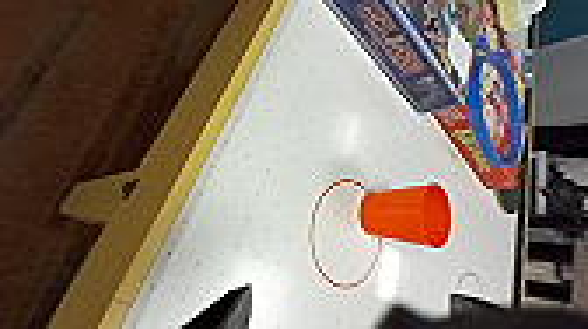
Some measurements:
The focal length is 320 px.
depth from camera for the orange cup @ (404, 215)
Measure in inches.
In camera coordinates, the orange cup @ (404, 215) has a depth of 13.3 inches.
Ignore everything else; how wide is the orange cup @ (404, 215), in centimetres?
From the image, the width of the orange cup @ (404, 215) is estimated at 5.2 centimetres.
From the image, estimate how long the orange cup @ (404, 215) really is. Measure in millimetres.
The longest visible dimension of the orange cup @ (404, 215) is 102 millimetres.
